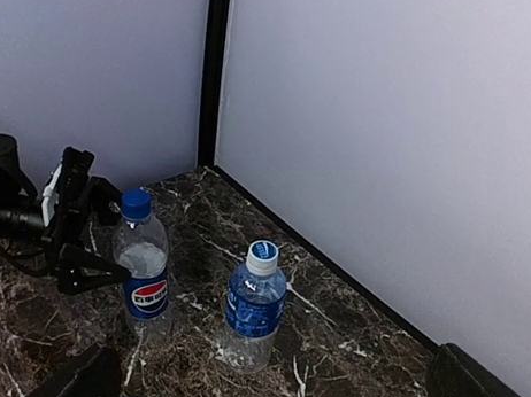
If the photo were a map with north at the top, would the blue label near (145, 295) be south of the blue cap near (136, 201)?
yes
If the blue cap near (136, 201) were in the middle of the frame, which direction, right or left, would the camera turn to put the bottle near (258, 285) there instead?
right
Sweeping across the image from its right edge, which of the bottle near (258, 285) or the blue label near (145, 295) would the gripper draw level with first?
the bottle
